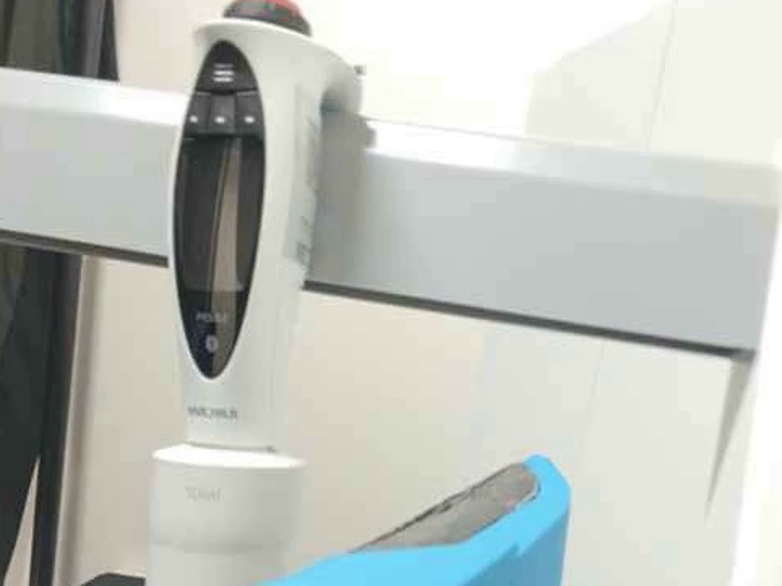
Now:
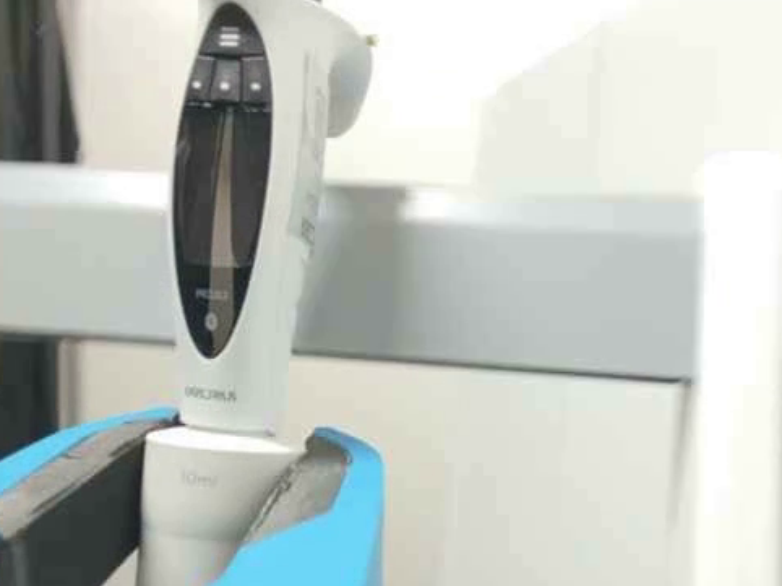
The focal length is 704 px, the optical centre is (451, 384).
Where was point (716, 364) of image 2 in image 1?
[777, 338]
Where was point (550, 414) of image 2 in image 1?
[579, 394]
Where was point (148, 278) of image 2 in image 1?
hidden
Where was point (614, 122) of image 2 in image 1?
[675, 100]
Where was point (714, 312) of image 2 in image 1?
[780, 285]
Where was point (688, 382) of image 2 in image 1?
[747, 354]
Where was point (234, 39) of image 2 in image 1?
moved
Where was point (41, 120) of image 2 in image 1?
[82, 66]
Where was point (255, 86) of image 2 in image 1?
moved
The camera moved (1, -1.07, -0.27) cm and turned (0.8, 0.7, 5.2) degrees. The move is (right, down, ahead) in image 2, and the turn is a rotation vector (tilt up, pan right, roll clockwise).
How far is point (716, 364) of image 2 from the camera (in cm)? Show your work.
Match in image 1: (777, 338)
Lens distortion: small
With the camera's turn undone = (777, 338) rotated by (-0.8, -0.7, -5.2) degrees = (761, 319)
Shift in x = 761 − 716 = 45 px
Pixels from centre = 761 − 451 = 310 px
Depth = (focal length × move right − pixels from centre × move ahead) ÷ shift = (704 × 1 − 310 × (-0.27)) ÷ 45 = (704 − (-83.7)) ÷ 45 = 787.7 ÷ 45 = 17.5 cm
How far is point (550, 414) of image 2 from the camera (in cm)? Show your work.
Match in image 1: (579, 394)
Lens distortion: small
With the camera's turn undone = (579, 394) rotated by (-0.8, -0.7, -5.2) degrees = (571, 393)
Shift in x = 571 − 550 = 21 px
Pixels from centre = 571 − 451 = 120 px
Depth = (focal length × move right − pixels from centre × move ahead) ÷ shift = (704 × 1 − 120 × (-0.27)) ÷ 21 = (704 − (-32.4)) ÷ 21 = 736.4 ÷ 21 = 35.1 cm
